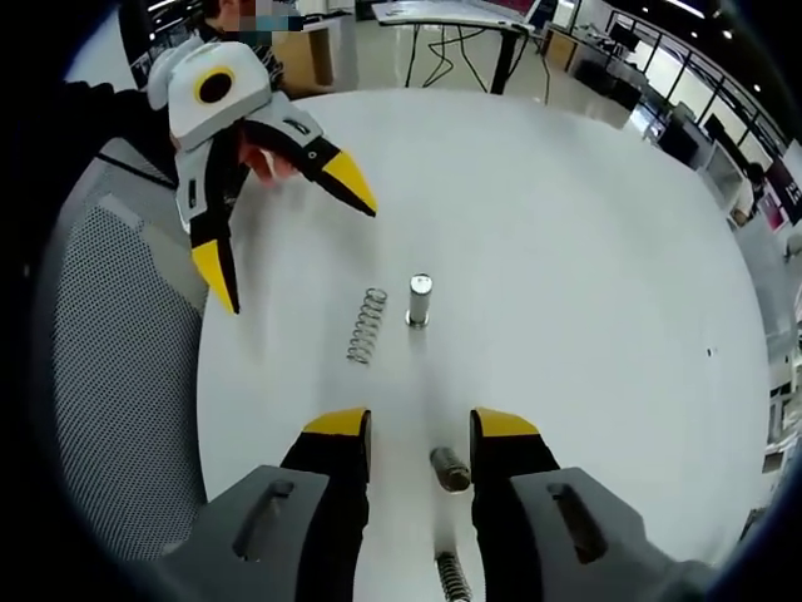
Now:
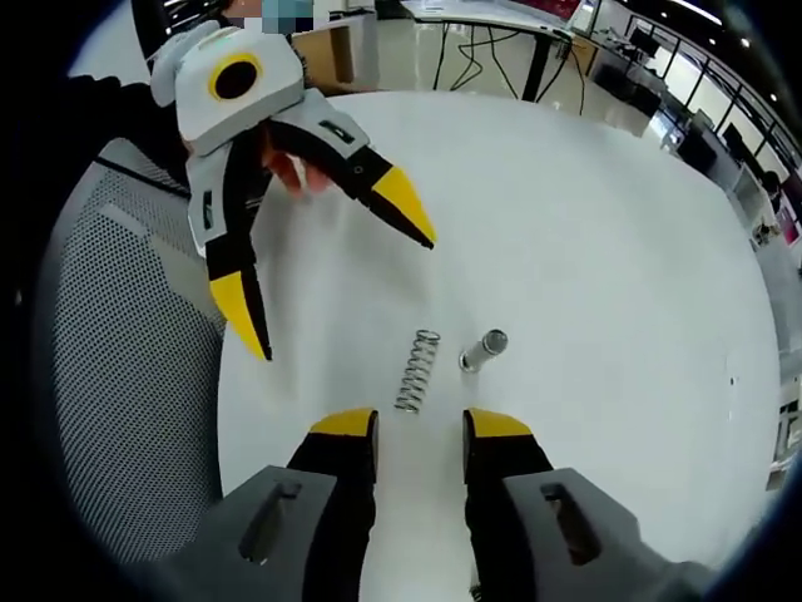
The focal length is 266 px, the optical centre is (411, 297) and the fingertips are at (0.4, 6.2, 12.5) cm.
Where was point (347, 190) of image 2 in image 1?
[306, 173]
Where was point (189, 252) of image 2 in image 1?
[177, 238]
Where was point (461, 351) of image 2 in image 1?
[407, 308]
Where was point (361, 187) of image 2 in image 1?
[315, 169]
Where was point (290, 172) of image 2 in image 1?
[263, 165]
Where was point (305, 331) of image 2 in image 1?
[273, 294]
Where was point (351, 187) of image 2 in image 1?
[309, 171]
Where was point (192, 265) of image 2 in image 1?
[179, 250]
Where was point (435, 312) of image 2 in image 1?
[385, 275]
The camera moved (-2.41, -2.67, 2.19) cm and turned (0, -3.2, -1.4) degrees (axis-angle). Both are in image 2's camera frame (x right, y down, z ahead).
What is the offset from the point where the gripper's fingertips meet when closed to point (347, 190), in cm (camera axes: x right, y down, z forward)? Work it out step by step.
Same point in image 1: (306, 173)
Lens distortion: too large to triangulate
Depth ≈ 14.1 cm
Right of the camera ≈ -3.6 cm
Down from the camera ≈ -6.2 cm
Offset = (right, down, depth) - fingertips = (-3.6, -6.2, 14.1) - (0.4, 6.2, 12.5) = (-4.0, -12.4, 1.6) cm
Between the fingers? no
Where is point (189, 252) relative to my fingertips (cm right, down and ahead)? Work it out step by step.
Same point in image 1: (177, 238)
Lens distortion: too large to triangulate
Depth ≈ 17.1 cm
Right of the camera ≈ -19.5 cm
Down from the camera ≈ -3.9 cm
Offset = (right, down, depth) - fingertips = (-19.5, -3.9, 17.1) - (0.4, 6.2, 12.5) = (-19.9, -10.1, 4.6) cm
Between the fingers? no
